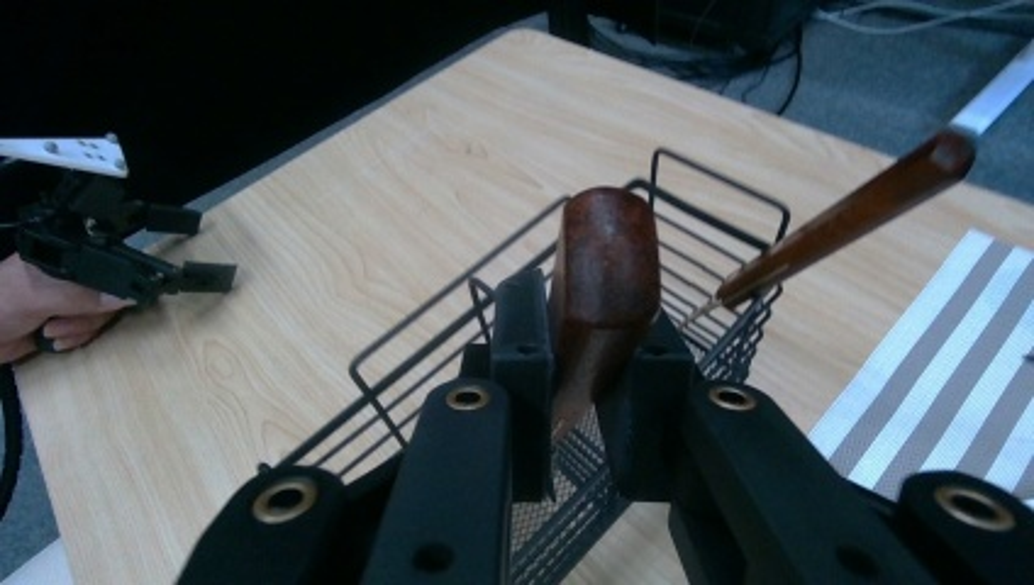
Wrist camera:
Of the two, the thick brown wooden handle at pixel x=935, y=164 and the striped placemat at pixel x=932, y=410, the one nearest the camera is the thick brown wooden handle.
